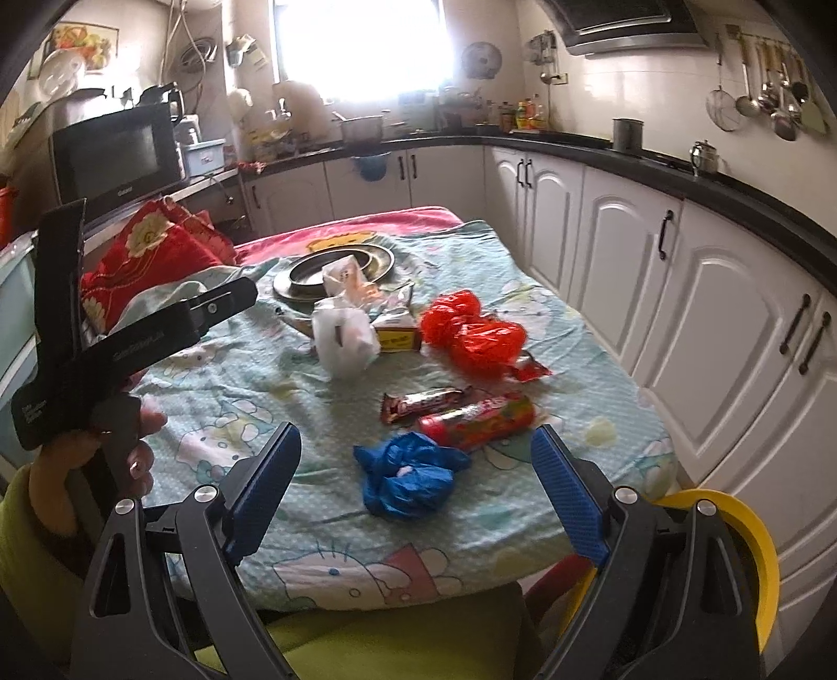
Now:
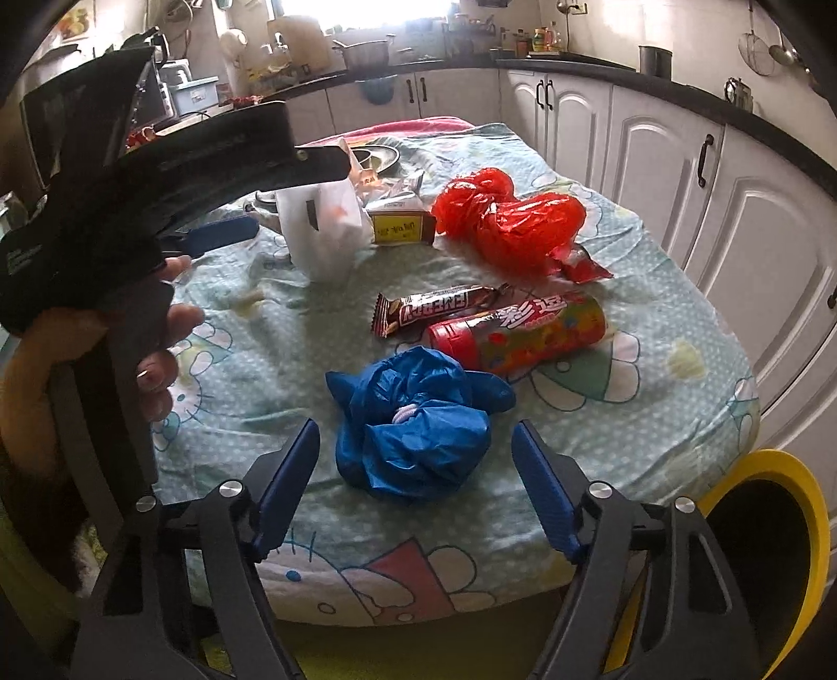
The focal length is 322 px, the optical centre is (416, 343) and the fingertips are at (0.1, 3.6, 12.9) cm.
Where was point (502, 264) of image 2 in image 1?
[469, 371]
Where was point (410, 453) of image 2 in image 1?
[408, 492]
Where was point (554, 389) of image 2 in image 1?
[498, 457]
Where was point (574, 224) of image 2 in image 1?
[519, 344]
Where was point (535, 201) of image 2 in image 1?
[492, 328]
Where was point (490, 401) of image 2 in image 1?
[455, 464]
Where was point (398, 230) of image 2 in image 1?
[396, 341]
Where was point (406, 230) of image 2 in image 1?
[401, 341]
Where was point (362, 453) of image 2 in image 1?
[379, 494]
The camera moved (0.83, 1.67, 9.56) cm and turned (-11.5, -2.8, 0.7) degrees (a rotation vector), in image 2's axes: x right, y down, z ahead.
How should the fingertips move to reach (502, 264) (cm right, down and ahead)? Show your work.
In image 1: (469, 371)
Lens distortion: too large to triangulate
Depth ≈ 19.8 cm
Right of the camera ≈ 5.6 cm
Down from the camera ≈ -5.1 cm
From the fingertips = (right, down, depth) - fingertips = (5.6, -5.1, 19.8) - (0.1, 3.6, 12.9) = (5.5, -8.7, 6.9) cm
Between the fingers? no
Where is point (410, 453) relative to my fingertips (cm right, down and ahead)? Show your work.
In image 1: (408, 492)
Lens distortion: too large to triangulate
Depth ≈ 10.8 cm
Right of the camera ≈ -0.2 cm
Down from the camera ≈ 3.9 cm
From the fingertips = (right, down, depth) - fingertips = (-0.2, 3.9, 10.8) - (0.1, 3.6, 12.9) = (-0.3, 0.3, -2.1) cm
Between the fingers? yes
